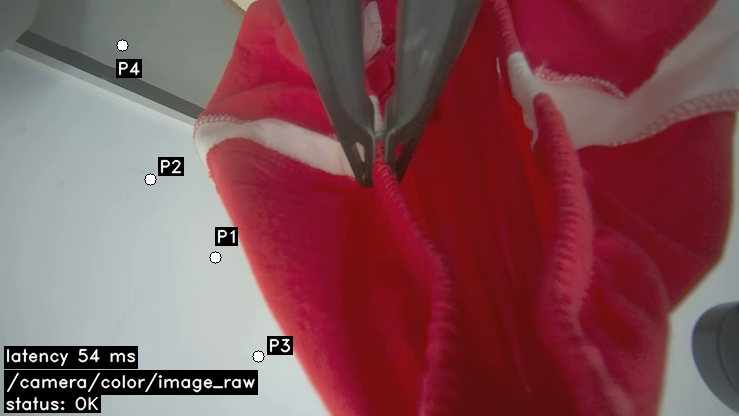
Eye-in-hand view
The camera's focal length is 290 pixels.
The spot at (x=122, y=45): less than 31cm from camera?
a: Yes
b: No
b
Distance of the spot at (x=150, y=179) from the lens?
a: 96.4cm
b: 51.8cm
b
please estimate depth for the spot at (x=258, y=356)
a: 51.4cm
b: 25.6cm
a
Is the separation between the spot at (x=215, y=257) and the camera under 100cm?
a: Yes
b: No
a
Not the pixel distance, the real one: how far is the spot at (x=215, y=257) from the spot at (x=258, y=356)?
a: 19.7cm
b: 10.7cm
a
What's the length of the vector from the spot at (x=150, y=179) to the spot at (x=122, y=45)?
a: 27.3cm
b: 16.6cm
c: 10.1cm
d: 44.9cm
a
